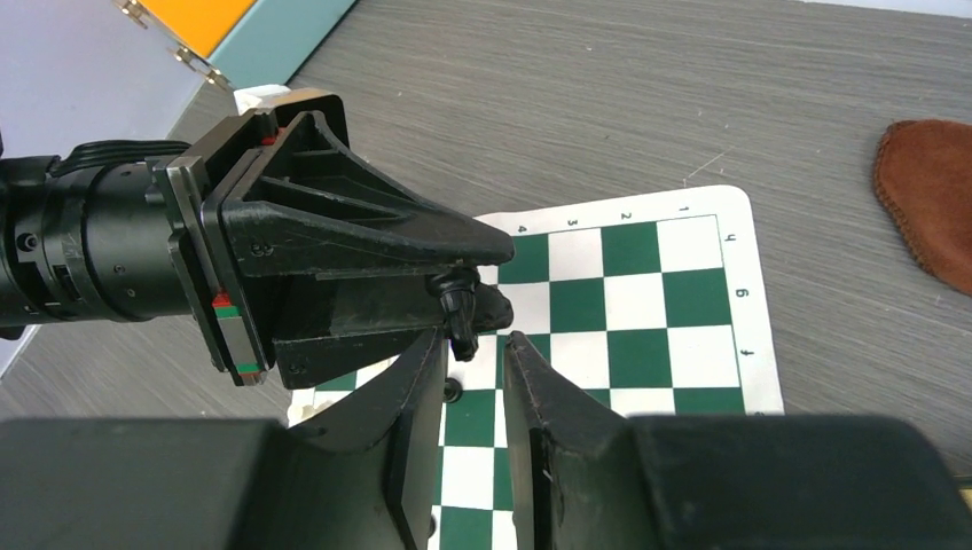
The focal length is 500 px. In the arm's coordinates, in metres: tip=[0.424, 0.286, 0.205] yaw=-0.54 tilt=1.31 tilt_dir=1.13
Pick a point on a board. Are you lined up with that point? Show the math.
Board: at (629, 281)
Going straight down, the gripper lands at: (469, 340)
Gap right in the image ≈ 0.046 m
Gap up in the image ≈ 0.088 m
Image right, in the arm's axes = (cos(yaw), sin(yaw)) = (cos(-0.54), sin(-0.54)) = (0.858, -0.514)
Image up, in the arm's axes = (-sin(yaw), cos(yaw)) = (0.514, 0.858)
Move = gap right × image right + gap up × image up = 0.046 × (0.858, -0.514) + 0.088 × (0.514, 0.858) = (0.085, 0.052) m
Goal = tip + move = (0.424, 0.286) + (0.085, 0.052) = (0.509, 0.338) m
Distance to move = √(0.085² + 0.052²) = 0.100 m
Lined up (within 0.02 m)? 0.100 ≥ 0.02, so no
